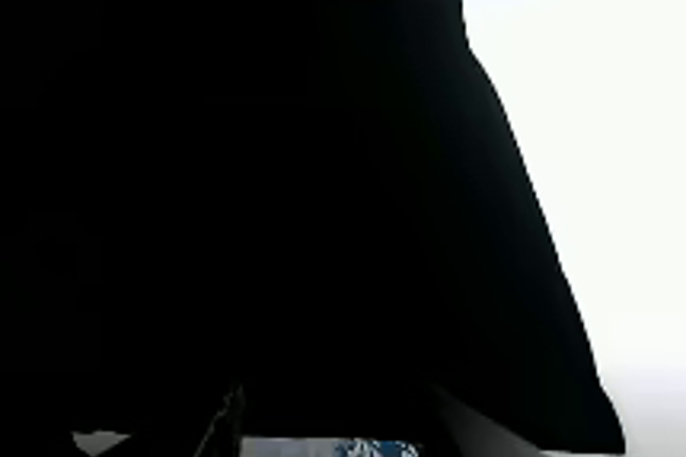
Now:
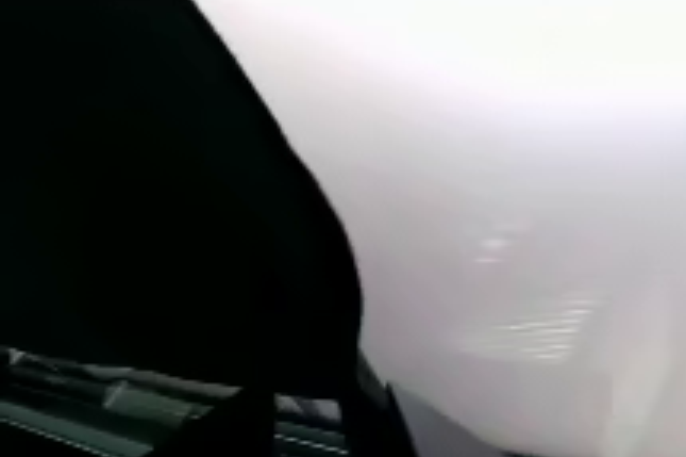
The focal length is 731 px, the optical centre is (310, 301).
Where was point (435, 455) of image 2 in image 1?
on the gripper
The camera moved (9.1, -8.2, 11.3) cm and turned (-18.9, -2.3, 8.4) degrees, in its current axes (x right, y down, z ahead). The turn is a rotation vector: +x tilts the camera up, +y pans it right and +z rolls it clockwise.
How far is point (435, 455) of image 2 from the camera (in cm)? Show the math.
Same point in image 1: it moves with the camera, so can't triangulate
Depth ≈ 12.5 cm
